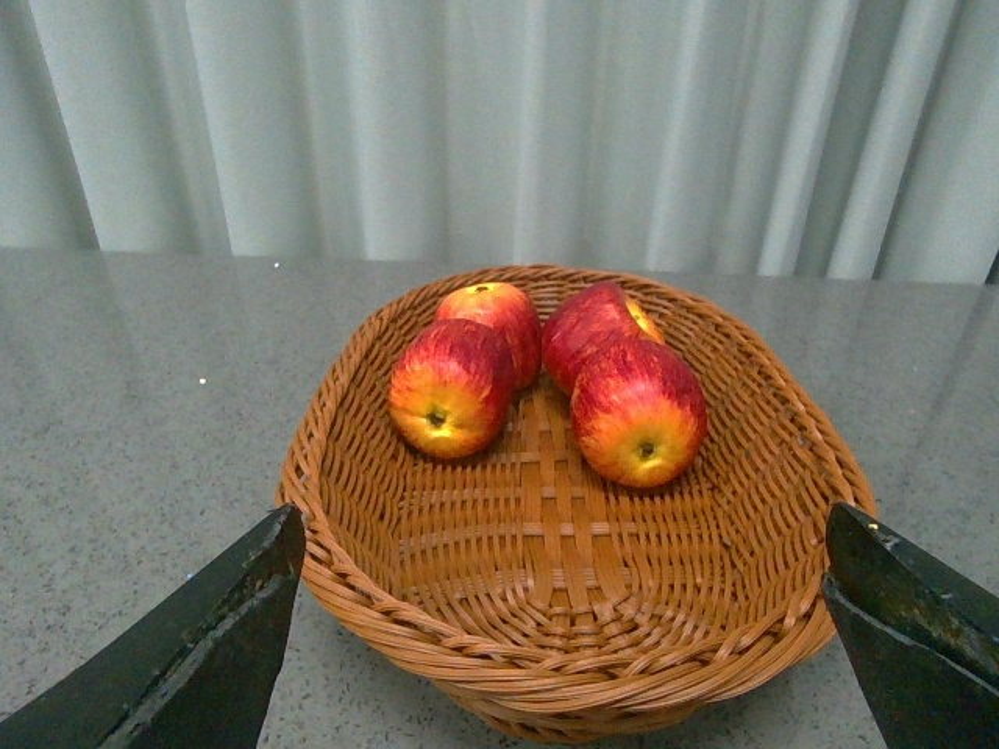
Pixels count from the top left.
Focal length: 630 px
What is the current distance between the fingertips and the red apple seen at (497, 305)? Tell me briefly.
It measures 26.9 centimeters.
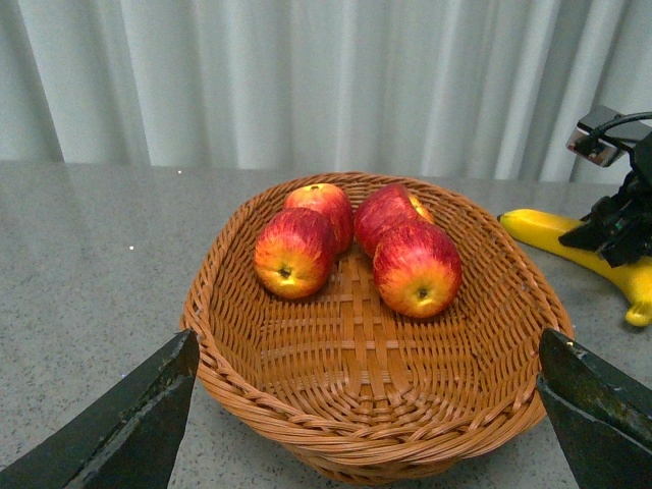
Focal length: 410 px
What is the current distance between the fingertips and the red apple seen at (327, 199)? Tell me briefly.
It measures 26.9 centimeters.
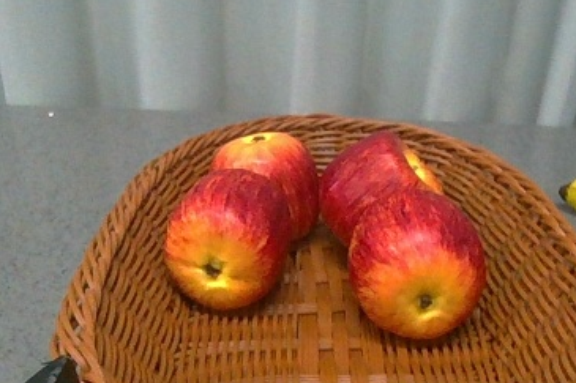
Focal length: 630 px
What is the current distance between the fingertips and the red apple seen at (273, 155)? Tell me briefly.
It measures 26.7 centimeters.
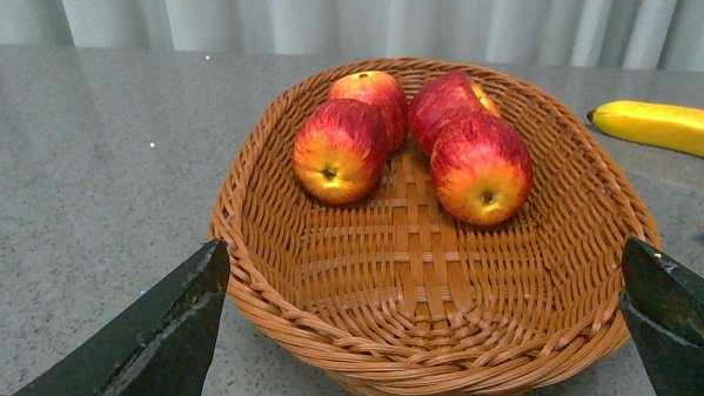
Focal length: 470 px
What is the current distance between the fingertips and the red apple seen at (341, 141)? Tell me briefly.
It measures 20.3 centimeters.
